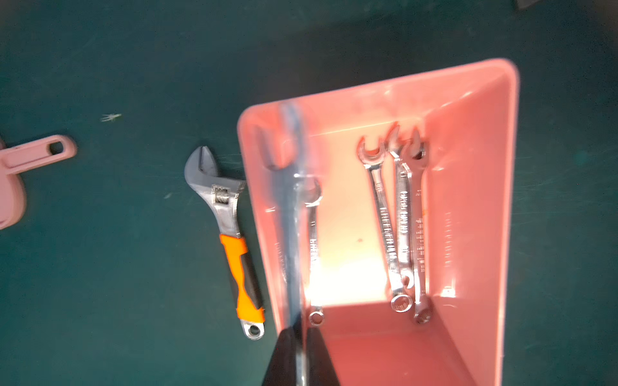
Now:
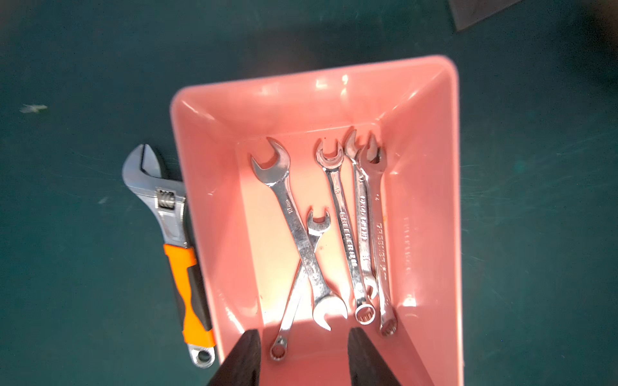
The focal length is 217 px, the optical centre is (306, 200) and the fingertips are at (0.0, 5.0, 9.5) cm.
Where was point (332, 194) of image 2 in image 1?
[373, 190]
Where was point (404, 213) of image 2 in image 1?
[446, 208]
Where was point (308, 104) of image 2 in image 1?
[356, 108]
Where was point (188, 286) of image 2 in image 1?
[241, 271]
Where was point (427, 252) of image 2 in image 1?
[470, 249]
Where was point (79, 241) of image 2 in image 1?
[151, 230]
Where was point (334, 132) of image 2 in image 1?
[377, 129]
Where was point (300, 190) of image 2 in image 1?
[341, 185]
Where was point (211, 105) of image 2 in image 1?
[270, 118]
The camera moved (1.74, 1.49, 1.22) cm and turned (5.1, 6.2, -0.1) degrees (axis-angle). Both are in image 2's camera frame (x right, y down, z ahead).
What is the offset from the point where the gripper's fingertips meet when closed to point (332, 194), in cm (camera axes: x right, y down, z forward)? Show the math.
In image 1: (373, 190)
Lens distortion: small
Corrected for the turn = (373, 190) rotated by (-5.1, -6.2, 0.1) degrees = (348, 209)
Shift in x = 348 - 332 = 16 px
Pixels from centre = 348 - 306 = 42 px
Depth = (focal length * move right - pixels from centre * move ahead) / shift = (217 * 1.74 - 42 * 1.22) / 16 = (377.58 - 51.24) / 16 = 326.34 / 16 = 20.4 cm
Right of the camera = (x - centre x) * depth / focal length = (332 - 306) * 20.4 / 217 = 2.4 cm
Down from the camera = (y - centre y) * depth / focal length = (194 - 200) * 20.4 / 217 = -0.6 cm
From the fingertips = (right, down, depth) - fingertips = (2.4, -0.6, 20.4) - (0.0, 5.0, 9.5) = (2.4, -5.6, 10.9) cm
Would closing now pinch that exact spot? no
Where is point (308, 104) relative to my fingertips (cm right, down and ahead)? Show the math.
In image 1: (356, 108)
Lens distortion: small
Corrected for the turn = (356, 108) rotated by (-5.1, -6.2, 0.1) degrees = (331, 132)
Shift in y = 132 - 104 = 28 px
Pixels from centre = 132 - 200 = -68 px
Depth = (focal length * move down - pixels from centre * move ahead) / shift = (217 * 1.49 - (-68) * 1.22) / 28 = (323.33 - (-82.96)) / 28 = 406.29 / 28 = 14.5 cm
Right of the camera ≈ 0.2 cm
Down from the camera ≈ -6.1 cm
From the fingertips = (right, down, depth) - fingertips = (0.2, -6.1, 14.5) - (0.0, 5.0, 9.5) = (0.2, -11.1, 5.0) cm
Would closing now pinch that exact spot? no
